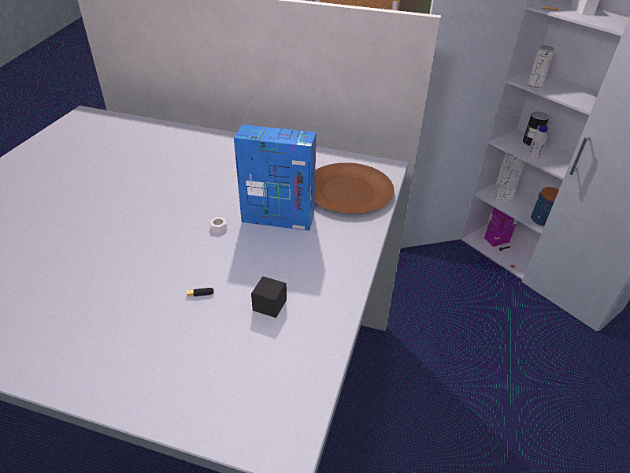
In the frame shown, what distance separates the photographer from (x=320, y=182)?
118.6 cm

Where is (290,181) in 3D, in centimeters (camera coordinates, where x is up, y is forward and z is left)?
(10.8, 98.6, 4.8)

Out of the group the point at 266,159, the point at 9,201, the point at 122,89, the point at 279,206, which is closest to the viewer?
the point at 266,159

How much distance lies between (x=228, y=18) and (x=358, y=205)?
0.631 m

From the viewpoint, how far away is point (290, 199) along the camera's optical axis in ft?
3.328

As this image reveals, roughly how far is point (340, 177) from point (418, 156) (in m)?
0.836

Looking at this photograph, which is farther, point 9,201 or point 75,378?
point 9,201

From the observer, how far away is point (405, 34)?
1208 mm

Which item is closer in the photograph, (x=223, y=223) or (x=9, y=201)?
(x=223, y=223)

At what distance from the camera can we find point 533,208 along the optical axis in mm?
2075

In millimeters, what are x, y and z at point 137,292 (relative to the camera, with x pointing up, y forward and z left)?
(-102, 912, 325)

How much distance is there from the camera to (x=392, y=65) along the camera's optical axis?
1265 mm

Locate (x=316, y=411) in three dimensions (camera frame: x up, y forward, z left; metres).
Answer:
(-0.258, 0.737, -0.003)

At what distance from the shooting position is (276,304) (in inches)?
33.47

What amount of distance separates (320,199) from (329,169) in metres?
0.127

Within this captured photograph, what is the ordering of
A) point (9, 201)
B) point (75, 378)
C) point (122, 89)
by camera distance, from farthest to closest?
point (122, 89) > point (9, 201) > point (75, 378)

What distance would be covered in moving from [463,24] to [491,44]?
5.54 inches

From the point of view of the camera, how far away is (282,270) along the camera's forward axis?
964 mm

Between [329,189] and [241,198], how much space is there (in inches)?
9.23

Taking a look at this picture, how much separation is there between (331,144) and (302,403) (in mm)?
884

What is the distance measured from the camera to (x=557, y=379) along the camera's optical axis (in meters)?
1.743

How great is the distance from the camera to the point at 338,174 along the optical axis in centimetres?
121.6
